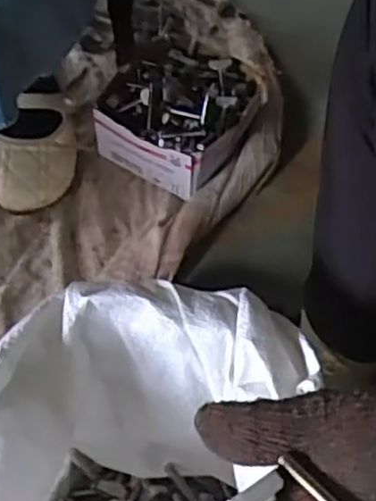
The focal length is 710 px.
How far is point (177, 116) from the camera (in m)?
0.746
